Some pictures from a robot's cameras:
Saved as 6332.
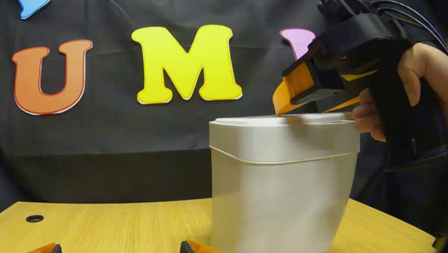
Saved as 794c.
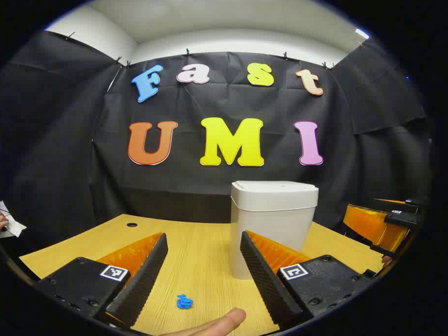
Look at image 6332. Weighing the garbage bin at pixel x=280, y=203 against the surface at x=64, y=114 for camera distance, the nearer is the garbage bin at pixel x=280, y=203.
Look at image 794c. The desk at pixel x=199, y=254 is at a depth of 42.4 cm.
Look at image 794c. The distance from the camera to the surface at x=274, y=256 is 10.0 cm.
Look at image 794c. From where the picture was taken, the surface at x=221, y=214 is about 72.8 cm away.
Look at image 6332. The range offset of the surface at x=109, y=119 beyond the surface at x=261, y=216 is 36.0 cm.
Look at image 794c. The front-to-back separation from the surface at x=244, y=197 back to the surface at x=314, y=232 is 28.7 cm.
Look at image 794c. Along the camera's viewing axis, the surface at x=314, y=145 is 80.4 cm out.
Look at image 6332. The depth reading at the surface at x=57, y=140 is 57.1 cm.
